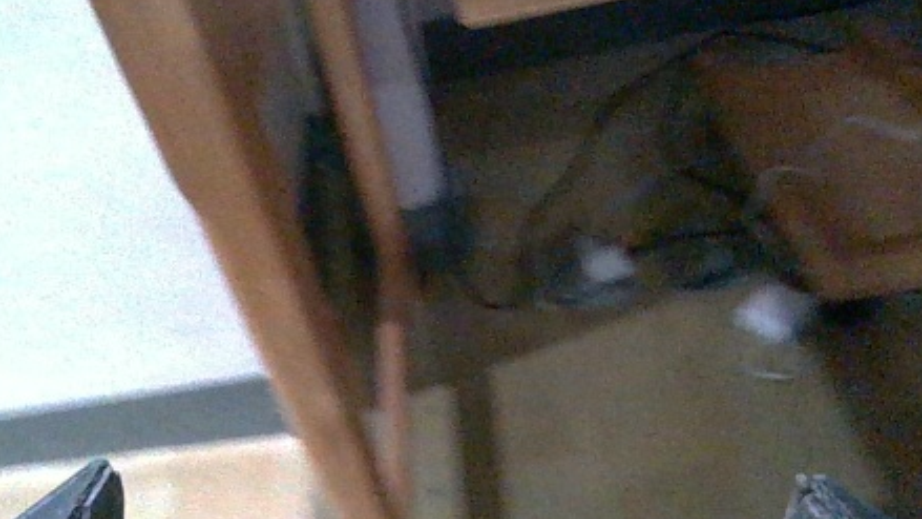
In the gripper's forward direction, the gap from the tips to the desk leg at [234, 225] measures 28.1 cm.
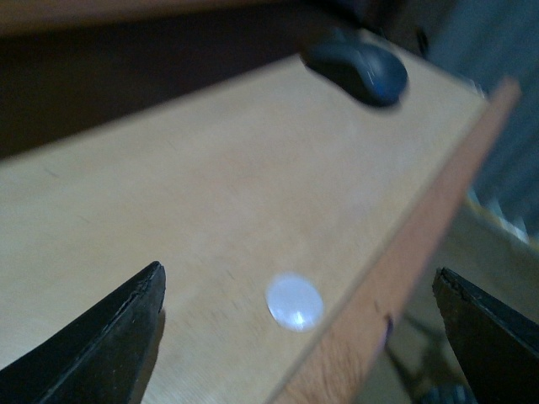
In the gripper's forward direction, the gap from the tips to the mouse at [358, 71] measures 23.1 cm.
